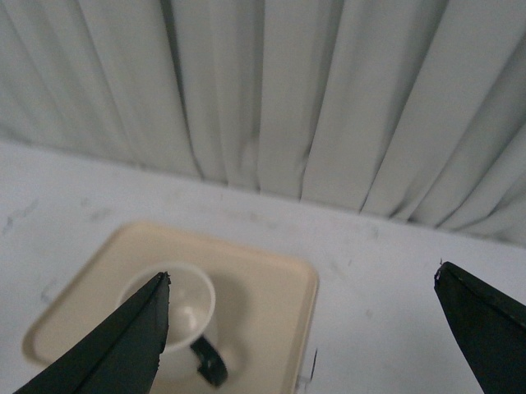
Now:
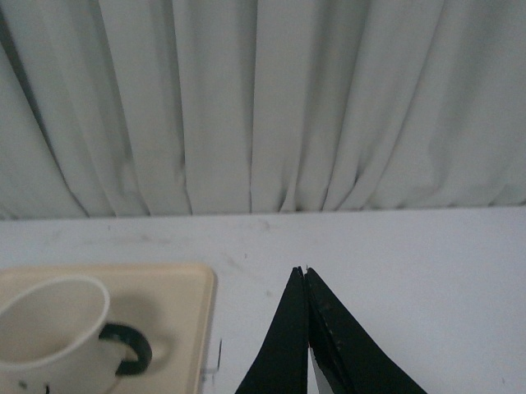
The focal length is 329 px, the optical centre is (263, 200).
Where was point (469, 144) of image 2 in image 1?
out of view
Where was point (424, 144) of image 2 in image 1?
out of view
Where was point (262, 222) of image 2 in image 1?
[371, 226]
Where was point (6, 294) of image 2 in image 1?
[134, 244]
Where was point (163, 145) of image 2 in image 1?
[292, 135]
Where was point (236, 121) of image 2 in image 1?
[377, 125]
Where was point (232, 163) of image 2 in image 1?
[358, 165]
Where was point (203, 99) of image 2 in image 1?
[349, 98]
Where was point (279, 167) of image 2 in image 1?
[409, 180]
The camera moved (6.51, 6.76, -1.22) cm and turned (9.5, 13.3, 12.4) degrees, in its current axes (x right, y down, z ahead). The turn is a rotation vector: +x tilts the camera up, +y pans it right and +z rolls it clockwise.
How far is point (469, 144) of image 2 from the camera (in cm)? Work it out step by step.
Match in image 1: out of view, so can't triangulate
Depth by eye ≈ 49.3 cm
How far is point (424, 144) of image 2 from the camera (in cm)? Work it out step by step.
Match in image 1: out of view, so can't triangulate
Depth by eye ≈ 48.9 cm
